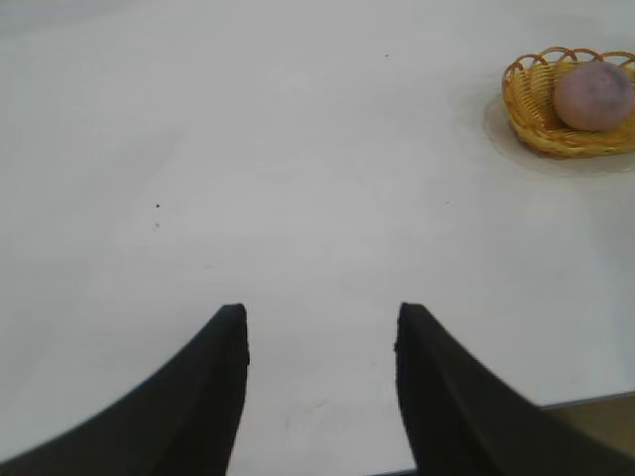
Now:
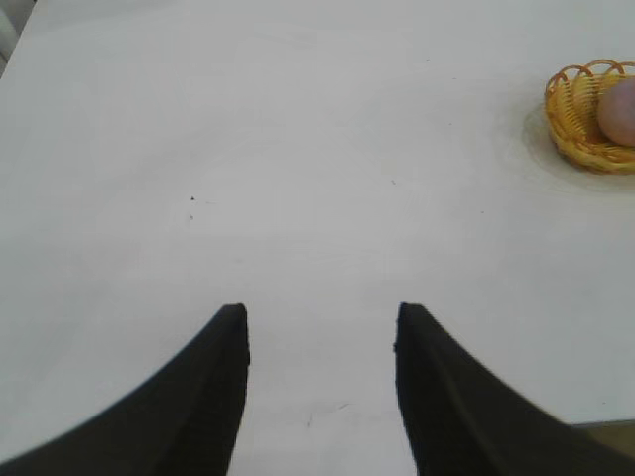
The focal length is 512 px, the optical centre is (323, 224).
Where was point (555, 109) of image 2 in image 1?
[513, 98]
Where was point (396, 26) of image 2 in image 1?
[354, 23]
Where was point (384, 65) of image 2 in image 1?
[344, 63]
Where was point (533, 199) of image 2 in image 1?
[497, 188]
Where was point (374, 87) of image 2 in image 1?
[336, 85]
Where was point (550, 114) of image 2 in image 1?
[508, 103]
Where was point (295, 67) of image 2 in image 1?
[255, 68]
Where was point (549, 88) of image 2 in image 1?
[506, 78]
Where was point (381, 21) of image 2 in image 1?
[338, 18]
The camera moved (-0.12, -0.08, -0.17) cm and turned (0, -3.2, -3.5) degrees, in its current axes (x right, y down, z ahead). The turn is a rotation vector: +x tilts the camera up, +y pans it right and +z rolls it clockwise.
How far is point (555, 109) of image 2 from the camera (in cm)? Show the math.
Same point in image 1: (513, 98)
Lens distortion: small
With the camera's turn undone = (513, 98) rotated by (0, 3.2, 3.5) degrees = (554, 108)
Shift in x = 554 − 555 = -1 px, too small to triangulate
Estimated depth ≈ 45.6 cm
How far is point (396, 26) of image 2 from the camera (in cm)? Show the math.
Same point in image 1: (354, 23)
Lens distortion: small
With the camera's turn undone = (354, 23) rotated by (0, 3.2, 3.5) degrees = (395, 25)
Shift in x = 395 − 396 = -1 px, too small to triangulate
Estimated depth ≈ 56.1 cm
